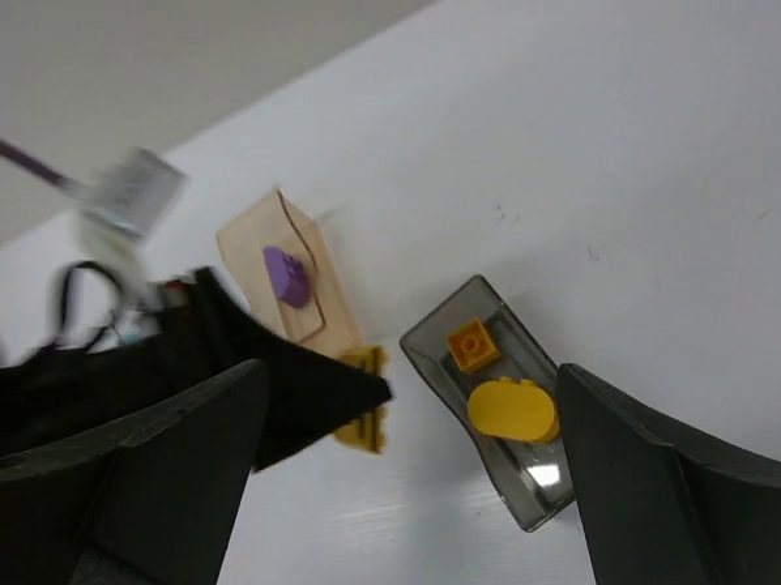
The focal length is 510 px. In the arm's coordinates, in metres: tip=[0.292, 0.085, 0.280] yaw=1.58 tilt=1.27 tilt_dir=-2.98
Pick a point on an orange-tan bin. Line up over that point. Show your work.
Orange-tan bin: at (248, 248)
Where the gripper would land: (582, 453)
Gap right in the image: about -0.309 m
Gap up in the image: about 0.211 m
Image right, in the arm's axes = (cos(yaw), sin(yaw)) = (cos(1.58), sin(1.58)) = (-0.009, 1.000)
Image up, in the arm's axes = (-sin(yaw), cos(yaw)) = (-1.000, -0.009)
Move = gap right * image right + gap up * image up = -0.309 * (-0.009, 1.000) + 0.211 * (-1.000, -0.009) = (-0.208, -0.311) m
Target = tip + move = (0.292, 0.085) + (-0.208, -0.311) = (0.084, -0.226) m
Distance to move = sqrt((-0.208)^2 + (-0.311)^2) = 0.374 m
Lined up already (within 0.02 m)? 0.374 >= 0.02, so no
